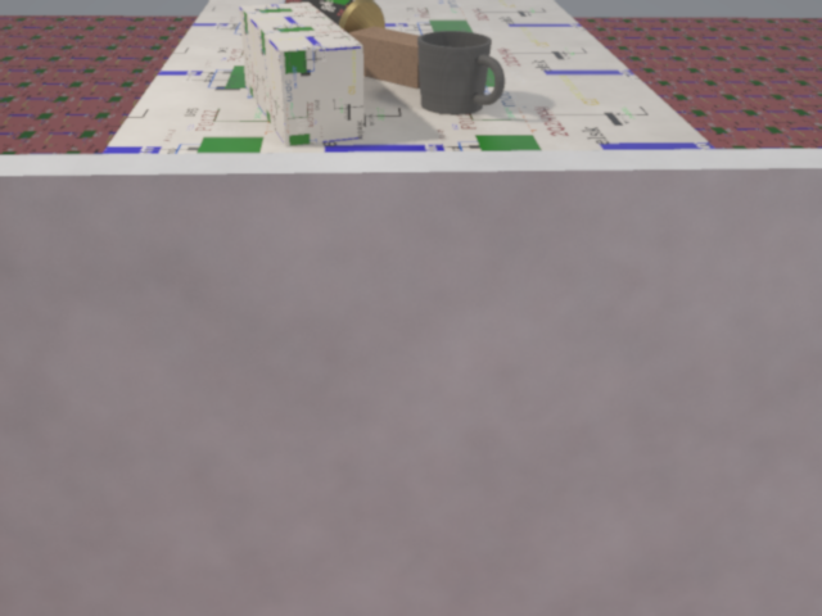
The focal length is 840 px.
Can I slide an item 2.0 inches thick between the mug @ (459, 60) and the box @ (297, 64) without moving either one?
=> yes
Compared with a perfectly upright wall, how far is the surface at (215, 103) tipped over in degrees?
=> 90
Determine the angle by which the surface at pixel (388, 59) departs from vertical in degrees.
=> 0
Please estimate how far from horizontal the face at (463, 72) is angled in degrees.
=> 86
